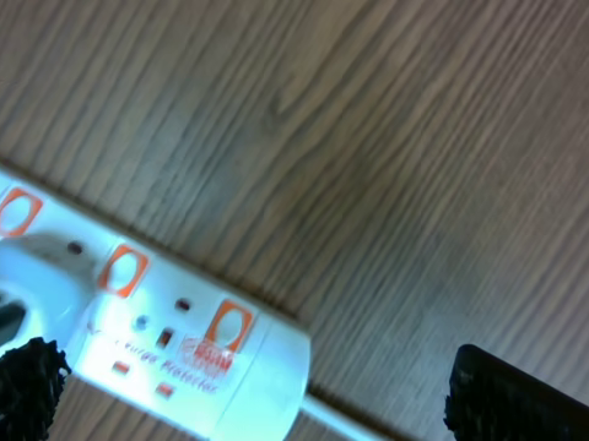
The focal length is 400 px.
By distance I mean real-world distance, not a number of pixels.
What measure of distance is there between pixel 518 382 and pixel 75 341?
0.500 ft

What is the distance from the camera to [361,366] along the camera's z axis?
21.5 cm

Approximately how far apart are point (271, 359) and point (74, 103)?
158 mm

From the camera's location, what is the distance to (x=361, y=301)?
0.696ft

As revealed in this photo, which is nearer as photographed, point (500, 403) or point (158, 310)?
point (500, 403)

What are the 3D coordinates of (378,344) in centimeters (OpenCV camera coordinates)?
(4.4, 6.6, 21.5)

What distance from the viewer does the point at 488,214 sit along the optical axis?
0.22m

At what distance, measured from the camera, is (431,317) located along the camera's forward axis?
0.22 m

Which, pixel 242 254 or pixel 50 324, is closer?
pixel 50 324

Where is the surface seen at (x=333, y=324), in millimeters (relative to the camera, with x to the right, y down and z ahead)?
(20, 54, 211)

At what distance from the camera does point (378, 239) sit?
0.692 ft

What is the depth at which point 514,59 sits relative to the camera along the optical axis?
8.36 inches

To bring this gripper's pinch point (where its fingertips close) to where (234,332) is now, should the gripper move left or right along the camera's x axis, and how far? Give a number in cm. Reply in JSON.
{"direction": "left", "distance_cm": 1.9}

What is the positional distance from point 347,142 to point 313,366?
0.12 metres

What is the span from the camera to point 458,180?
21.4 cm

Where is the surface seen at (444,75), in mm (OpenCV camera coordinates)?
(76, -74, 209)

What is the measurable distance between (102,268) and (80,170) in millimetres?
55

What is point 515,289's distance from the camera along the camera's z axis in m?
0.22

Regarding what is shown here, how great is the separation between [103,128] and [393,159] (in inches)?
5.80

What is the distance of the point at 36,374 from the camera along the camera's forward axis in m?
0.08

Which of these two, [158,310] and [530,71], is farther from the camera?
[530,71]

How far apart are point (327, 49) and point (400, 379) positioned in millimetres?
176

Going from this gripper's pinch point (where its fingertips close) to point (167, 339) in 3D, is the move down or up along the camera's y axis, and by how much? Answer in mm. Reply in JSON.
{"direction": "down", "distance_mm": 19}

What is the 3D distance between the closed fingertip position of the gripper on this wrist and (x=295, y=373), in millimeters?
98

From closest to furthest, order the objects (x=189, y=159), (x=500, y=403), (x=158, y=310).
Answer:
1. (x=500, y=403)
2. (x=158, y=310)
3. (x=189, y=159)

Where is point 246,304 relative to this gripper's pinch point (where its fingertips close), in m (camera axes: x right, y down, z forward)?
(-0.015, 0.005, 0.091)

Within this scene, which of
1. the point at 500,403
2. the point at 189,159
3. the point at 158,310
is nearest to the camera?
the point at 500,403
